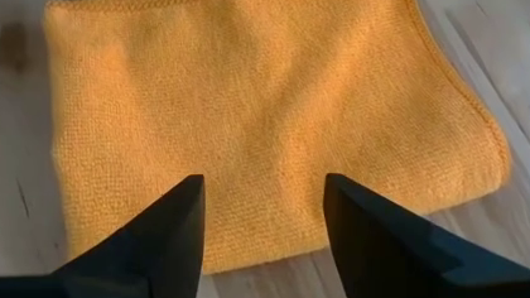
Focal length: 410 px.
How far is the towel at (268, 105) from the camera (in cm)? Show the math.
Actual size: about 21.2 cm
Endpoints: (54, 158), (447, 62)
Size in pixels = sqrt((447 - 54)^2 + (158 - 62)^2) = 405 px
Depth = focal length * actual size / size in pixels = 410 * 21.2 / 405 = 21.5 cm
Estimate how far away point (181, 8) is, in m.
0.231
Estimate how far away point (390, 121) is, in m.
0.210
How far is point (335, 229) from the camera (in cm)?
9.6
